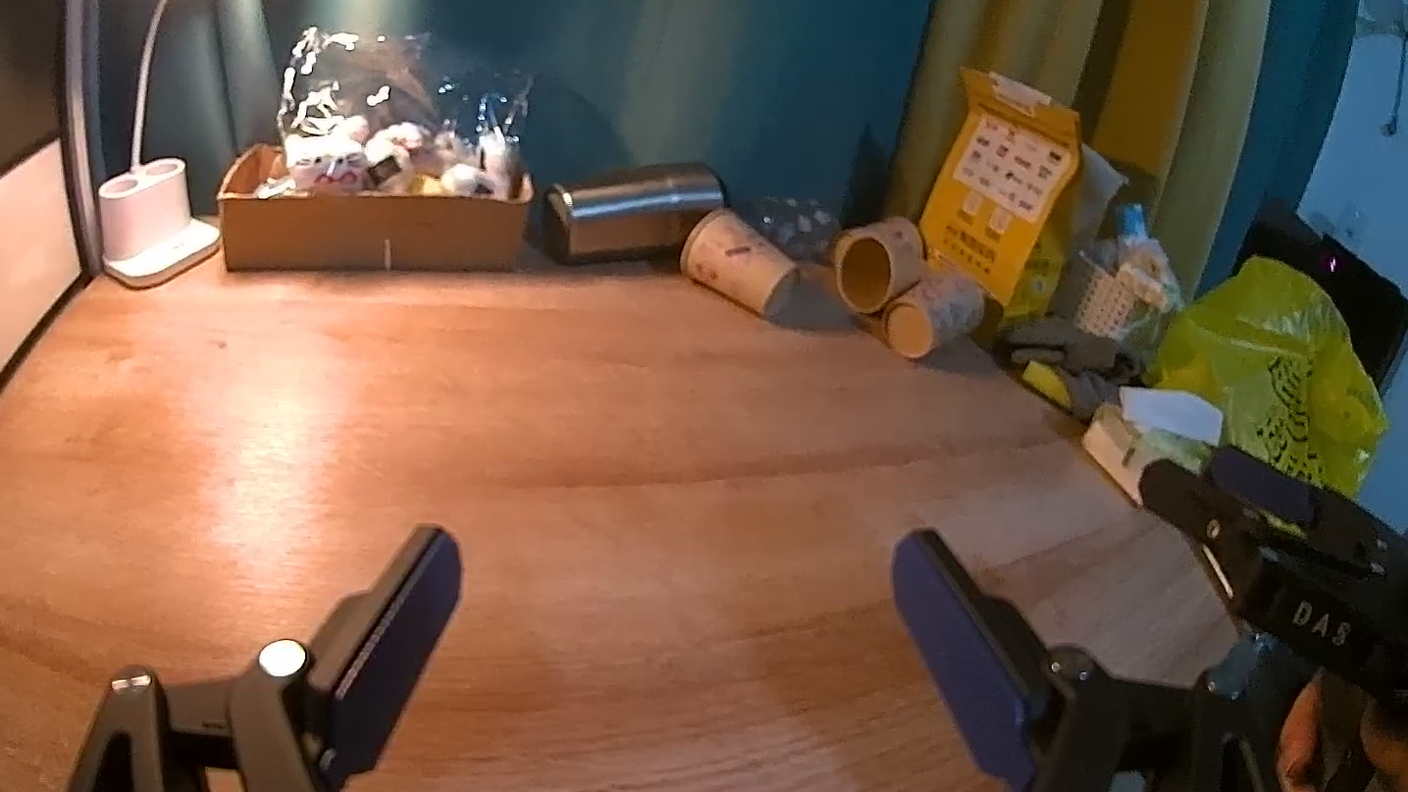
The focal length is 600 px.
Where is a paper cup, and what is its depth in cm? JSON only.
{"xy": [726, 253], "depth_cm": 48.8}
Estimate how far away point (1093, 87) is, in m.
0.61
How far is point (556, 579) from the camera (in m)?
0.25
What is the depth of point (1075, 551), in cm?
33.2
